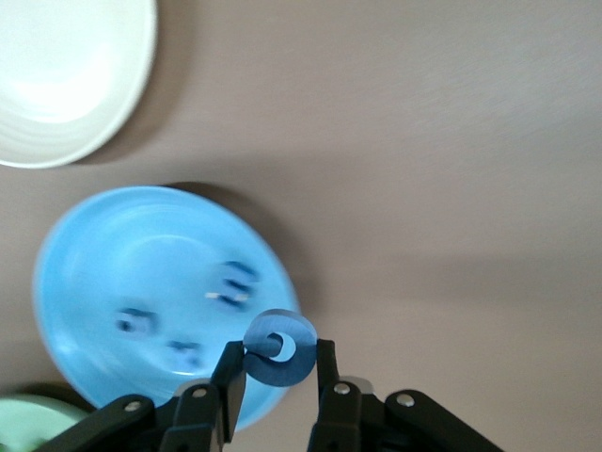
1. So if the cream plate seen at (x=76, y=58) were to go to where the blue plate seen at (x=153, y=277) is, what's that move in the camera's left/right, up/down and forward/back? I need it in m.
0.040 to the right, 0.153 down, 0.032 forward
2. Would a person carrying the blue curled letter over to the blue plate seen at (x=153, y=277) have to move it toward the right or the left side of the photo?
left
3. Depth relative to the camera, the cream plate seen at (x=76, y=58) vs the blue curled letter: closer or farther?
farther
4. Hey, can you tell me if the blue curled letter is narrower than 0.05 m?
Yes.
